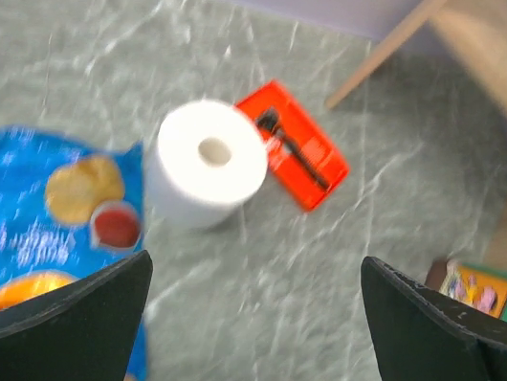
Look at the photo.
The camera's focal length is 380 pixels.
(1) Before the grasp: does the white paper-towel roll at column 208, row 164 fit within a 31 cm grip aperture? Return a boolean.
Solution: True
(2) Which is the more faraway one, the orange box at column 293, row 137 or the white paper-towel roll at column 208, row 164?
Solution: The orange box.
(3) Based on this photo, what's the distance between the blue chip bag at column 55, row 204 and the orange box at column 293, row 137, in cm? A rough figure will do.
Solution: 31 cm.
